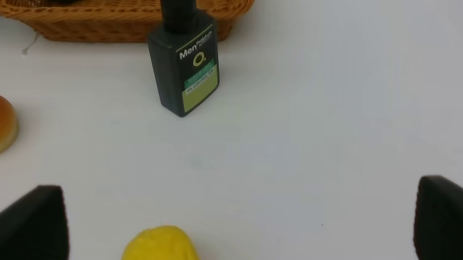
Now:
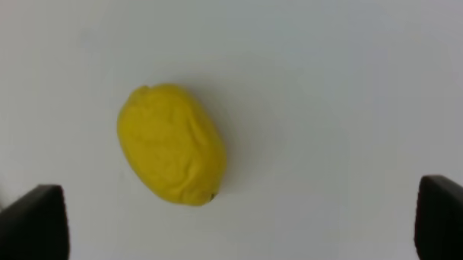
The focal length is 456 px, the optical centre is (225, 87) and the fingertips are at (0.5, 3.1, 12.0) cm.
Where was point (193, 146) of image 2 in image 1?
out of view
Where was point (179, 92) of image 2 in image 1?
[180, 231]
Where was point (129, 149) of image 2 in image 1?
out of view
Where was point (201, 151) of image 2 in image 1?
out of view
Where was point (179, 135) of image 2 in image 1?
out of view
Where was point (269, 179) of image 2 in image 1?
out of view
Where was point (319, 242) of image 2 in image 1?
out of view
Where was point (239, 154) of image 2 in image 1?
out of view
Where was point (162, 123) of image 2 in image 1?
[163, 252]
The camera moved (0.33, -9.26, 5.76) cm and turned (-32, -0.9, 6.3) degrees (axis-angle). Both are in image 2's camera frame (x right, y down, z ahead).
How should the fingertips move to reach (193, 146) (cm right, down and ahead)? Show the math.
Same point in image 1: out of view, so can't triangulate
Depth ≈ 27.1 cm
Right of the camera = (x - centre x) * depth / focal length = (193 - 225) * 27.1 / 456 = -1.9 cm
Down from the camera = (y - centre y) * depth / focal length = (146 - 87) * 27.1 / 456 = 3.5 cm
Offset = (right, down, depth) - fingertips = (-1.9, 3.5, 27.1) - (0.5, 3.1, 12.0) = (-2.4, 0.4, 15.1) cm
Between the fingers? no
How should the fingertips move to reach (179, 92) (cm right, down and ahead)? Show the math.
Same point in image 1: (180, 231)
Lens distortion: small
With the camera's turn undone = (180, 231) rotated by (32, 0.9, -6.3) degrees = (190, -27)
Parallax in y = -27 - 92 = -119 px
Pixels from centre = -27 - 87 = -114 px
Depth = (focal length * move down - pixels from centre * move ahead) / parallax = (456 * (-9.26) - (-114) * 5.76) / (-119) = (-4222.56 - (-656.64)) / (-119) = -3565.92 / (-119) = 30.0 cm
Right of the camera = (x - centre x) * depth / focal length = (179 - 225) * 30.0 / 456 = -3.0 cm
Down from the camera = (y - centre y) * depth / focal length = (92 - 87) * 30.0 / 456 = 0.3 cm
Offset = (right, down, depth) - fingertips = (-3.0, 0.3, 30.0) - (0.5, 3.1, 12.0) = (-3.5, -2.8, 18.0) cm
Between the fingers? no
